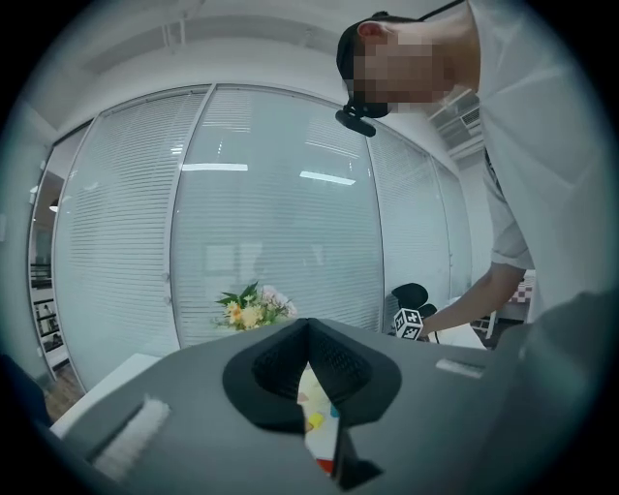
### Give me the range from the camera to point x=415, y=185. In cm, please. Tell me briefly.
It's about 105.1 cm away.

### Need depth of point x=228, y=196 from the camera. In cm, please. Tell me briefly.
That's 57.3 cm.

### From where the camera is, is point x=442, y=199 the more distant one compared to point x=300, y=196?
Yes.

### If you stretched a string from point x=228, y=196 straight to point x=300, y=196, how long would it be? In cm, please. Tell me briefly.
They're about 33.5 cm apart.

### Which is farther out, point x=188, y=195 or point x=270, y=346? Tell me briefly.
I think point x=188, y=195.

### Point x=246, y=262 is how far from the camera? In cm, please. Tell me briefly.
58.7 cm.

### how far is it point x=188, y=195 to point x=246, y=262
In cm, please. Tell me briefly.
About 39.6 cm apart.

